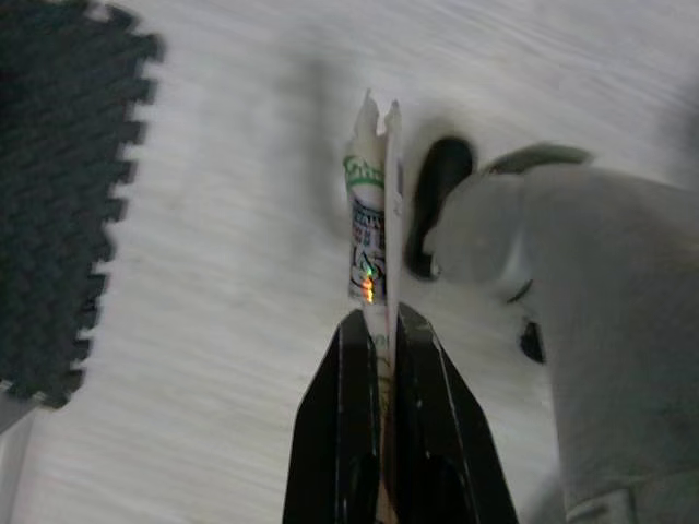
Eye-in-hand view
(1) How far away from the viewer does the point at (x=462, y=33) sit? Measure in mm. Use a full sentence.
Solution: The camera sees the point at (x=462, y=33) at a depth of 518 mm.
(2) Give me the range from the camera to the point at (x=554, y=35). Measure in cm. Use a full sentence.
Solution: The camera is separated from the point at (x=554, y=35) by 52.0 cm.
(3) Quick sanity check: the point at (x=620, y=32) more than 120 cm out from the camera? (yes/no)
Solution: No.
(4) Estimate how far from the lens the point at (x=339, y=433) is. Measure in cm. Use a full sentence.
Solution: The camera is separated from the point at (x=339, y=433) by 6.9 cm.
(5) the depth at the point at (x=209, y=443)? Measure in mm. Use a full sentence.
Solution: The point at (x=209, y=443) sits 648 mm from the camera.
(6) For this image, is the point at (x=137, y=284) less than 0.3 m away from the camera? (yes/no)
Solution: No.
